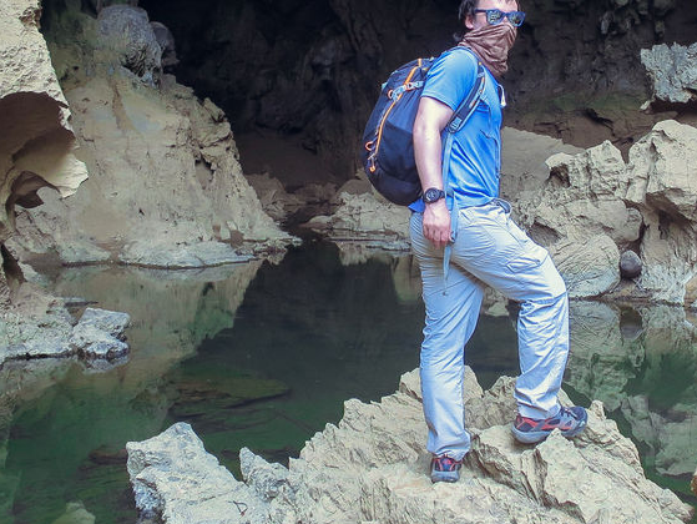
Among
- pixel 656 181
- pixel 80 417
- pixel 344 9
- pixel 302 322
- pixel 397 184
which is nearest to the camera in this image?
pixel 397 184

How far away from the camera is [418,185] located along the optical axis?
2805 millimetres

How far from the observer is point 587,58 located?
57.4ft

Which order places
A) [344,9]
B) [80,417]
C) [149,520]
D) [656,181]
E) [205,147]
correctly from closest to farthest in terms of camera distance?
[149,520] < [80,417] < [656,181] < [205,147] < [344,9]

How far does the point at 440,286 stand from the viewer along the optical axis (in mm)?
2922

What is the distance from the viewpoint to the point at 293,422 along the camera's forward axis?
502 centimetres

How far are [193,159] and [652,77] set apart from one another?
6.31 metres

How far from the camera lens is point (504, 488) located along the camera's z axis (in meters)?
2.88

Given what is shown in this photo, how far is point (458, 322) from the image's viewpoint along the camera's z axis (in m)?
2.92

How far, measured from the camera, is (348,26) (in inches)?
803

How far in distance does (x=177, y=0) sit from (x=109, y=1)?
292 inches

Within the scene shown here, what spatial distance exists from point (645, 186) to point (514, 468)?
7.45m

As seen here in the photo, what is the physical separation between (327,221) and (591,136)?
492cm

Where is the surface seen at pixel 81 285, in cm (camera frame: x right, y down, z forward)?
(-262, 20, 980)

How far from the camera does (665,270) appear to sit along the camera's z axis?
31.2 ft

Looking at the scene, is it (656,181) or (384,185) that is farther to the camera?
(656,181)

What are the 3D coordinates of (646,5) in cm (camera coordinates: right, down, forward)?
(546, -469, 1641)

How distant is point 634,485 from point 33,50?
4.27 meters

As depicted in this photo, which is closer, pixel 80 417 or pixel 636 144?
pixel 80 417

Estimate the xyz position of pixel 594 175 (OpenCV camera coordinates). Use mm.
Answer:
(2766, -974, 10284)

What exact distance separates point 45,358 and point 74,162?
52.1 inches

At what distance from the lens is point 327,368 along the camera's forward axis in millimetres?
6177
